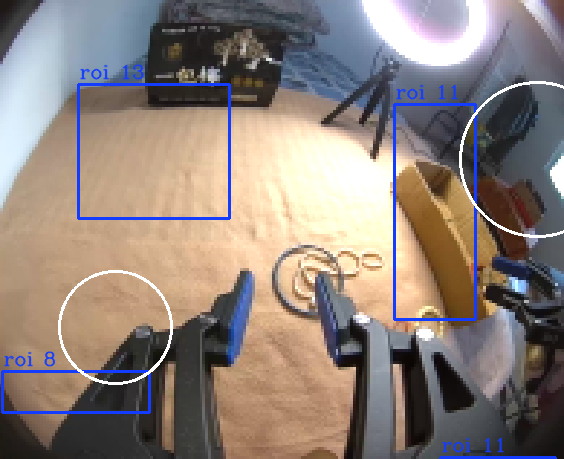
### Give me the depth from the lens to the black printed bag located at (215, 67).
27.7 cm

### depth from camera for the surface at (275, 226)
22.2 cm

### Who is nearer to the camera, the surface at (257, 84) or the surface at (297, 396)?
The surface at (297, 396)

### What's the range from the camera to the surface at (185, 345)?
5.8 cm

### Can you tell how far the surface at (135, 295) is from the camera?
14.4 cm

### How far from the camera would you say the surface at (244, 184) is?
24.3 cm

